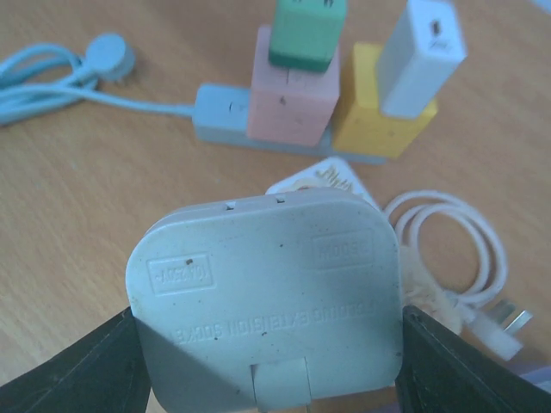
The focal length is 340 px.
Q: What depth would a depth sensor at the camera report for the spot at pixel (138, 329)? Give it in inches.
A: About 3.2 inches.
Q: What depth would a depth sensor at the camera report for the spot at pixel (400, 161)? Give it in inches.
A: About 12.4 inches.
Q: What depth would a depth sensor at the camera report for the spot at pixel (505, 165)? Give it in inches.
A: About 13.1 inches.
Q: What depth would a depth sensor at the camera report for the spot at pixel (101, 301)? Give it in inches.
A: About 9.1 inches.
Q: What depth would a depth sensor at the camera report for the spot at pixel (283, 199)? Give it in inches.
A: About 3.1 inches.
Q: What depth would a depth sensor at the camera report for the spot at pixel (256, 316)? Give it in inches.
A: About 3.0 inches.
Q: In this picture, how far from the camera is the spot at pixel (254, 32)? Give it in inches.
A: About 14.0 inches.
